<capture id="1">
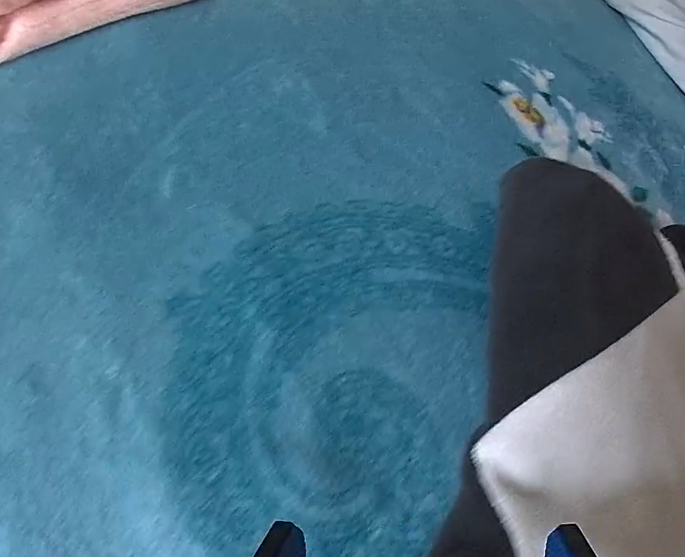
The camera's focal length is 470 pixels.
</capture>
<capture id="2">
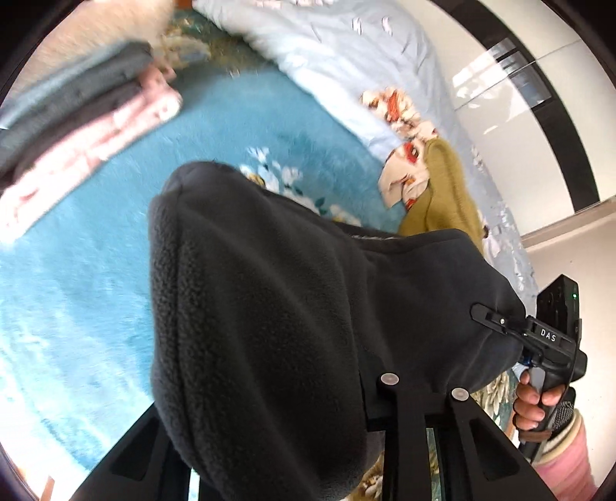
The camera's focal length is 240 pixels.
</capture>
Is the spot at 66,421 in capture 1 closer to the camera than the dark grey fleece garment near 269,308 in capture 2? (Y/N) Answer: N
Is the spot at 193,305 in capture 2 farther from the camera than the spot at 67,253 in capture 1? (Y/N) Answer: N
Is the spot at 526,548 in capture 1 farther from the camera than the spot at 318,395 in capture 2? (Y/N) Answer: Y
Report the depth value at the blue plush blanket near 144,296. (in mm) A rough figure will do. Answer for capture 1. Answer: 192 mm
